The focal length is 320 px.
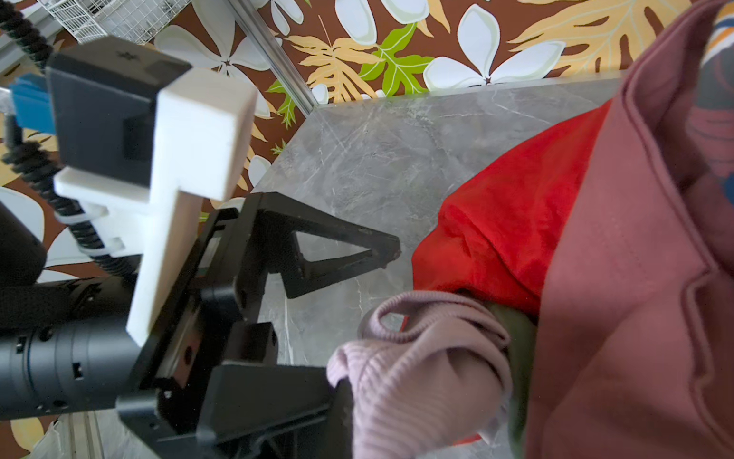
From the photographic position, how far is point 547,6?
394mm

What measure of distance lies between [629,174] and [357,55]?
1.986 feet

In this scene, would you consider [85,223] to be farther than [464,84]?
No

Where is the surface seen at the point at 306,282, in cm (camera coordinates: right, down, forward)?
(-3.7, 3.0, 19.6)

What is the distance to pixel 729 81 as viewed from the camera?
0.094 m

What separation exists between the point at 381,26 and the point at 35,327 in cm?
57.7

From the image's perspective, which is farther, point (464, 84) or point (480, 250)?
point (464, 84)

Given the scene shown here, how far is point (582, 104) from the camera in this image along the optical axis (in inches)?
15.13

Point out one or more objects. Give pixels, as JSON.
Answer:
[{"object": "cloth", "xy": [424, 375]}]

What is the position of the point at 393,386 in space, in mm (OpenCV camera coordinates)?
(7, 37, 82)

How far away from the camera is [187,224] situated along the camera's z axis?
106 mm

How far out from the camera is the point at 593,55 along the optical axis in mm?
413

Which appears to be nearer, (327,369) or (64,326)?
(327,369)

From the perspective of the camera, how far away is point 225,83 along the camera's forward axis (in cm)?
9.3

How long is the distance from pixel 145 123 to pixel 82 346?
103 millimetres

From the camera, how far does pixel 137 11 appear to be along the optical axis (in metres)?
0.432

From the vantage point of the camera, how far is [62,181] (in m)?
0.085

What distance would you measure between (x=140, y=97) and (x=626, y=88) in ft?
0.553
